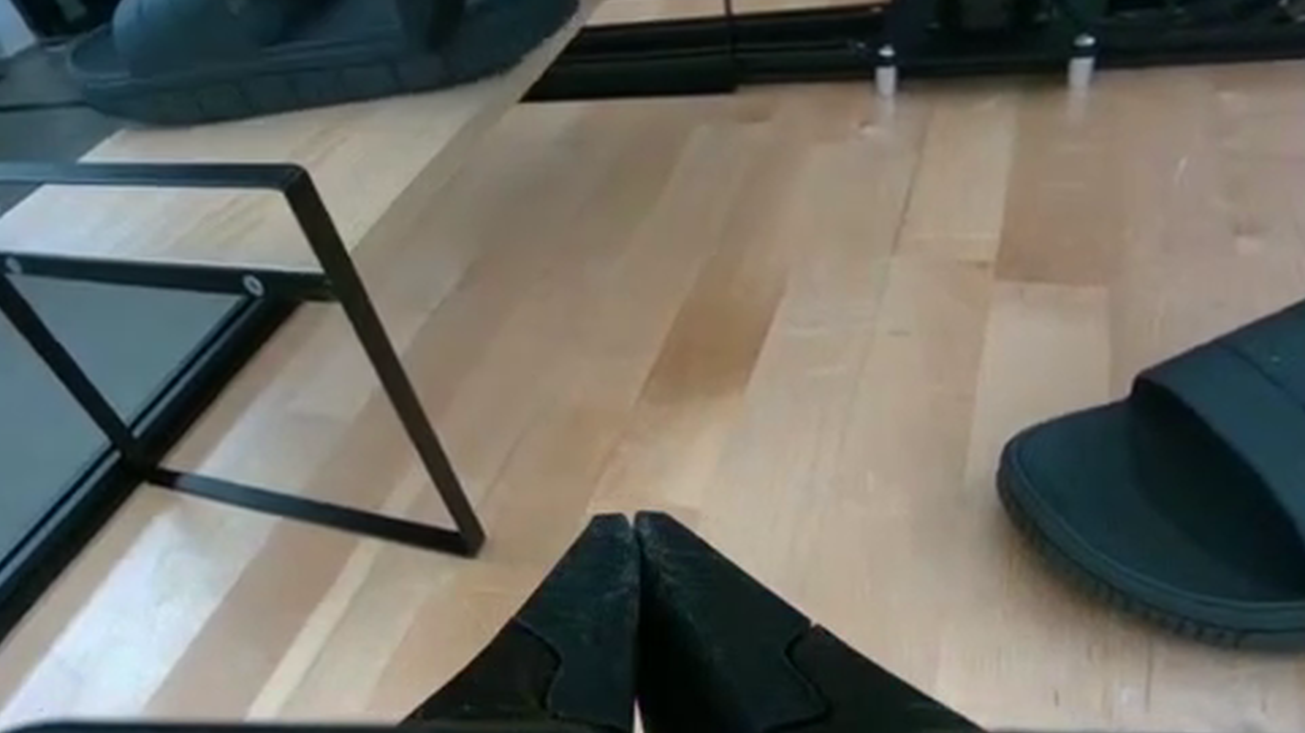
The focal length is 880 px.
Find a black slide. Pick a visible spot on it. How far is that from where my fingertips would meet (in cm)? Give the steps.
Where the fingertips would meet: pixel (632, 559), depth: about 11.0 cm
Black slide: pixel (1208, 492), depth: about 26.6 cm
Ahead = object depth - fingertip depth = 26.6 - 11.0 = 15.6 cm
Right of the fingertips: about 19.1 cm
Down from the fingertips: about 0.7 cm
Distance = sqrt(ahead^2 + right^2 + down^2) = sqrt(15.6^2 + 19.1^2 + 0.7^2) = 24.7 cm
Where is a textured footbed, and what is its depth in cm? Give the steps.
Location: (1143, 514)
Edge pixels: (1140, 616), (1255, 483)
Apparent size = sqrt((1255 - 1140)^2 + (616 - 483)^2) = 176 px
Physical size: about 5.0 cm
Distance = focal length * physical size / apparent size = 880 * 5.0 / 176 = 25.0 cm
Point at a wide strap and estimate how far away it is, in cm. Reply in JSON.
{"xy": [1292, 386], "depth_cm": 25.7}
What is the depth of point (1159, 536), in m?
0.270
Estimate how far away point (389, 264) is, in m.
0.548
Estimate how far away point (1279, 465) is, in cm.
24.6
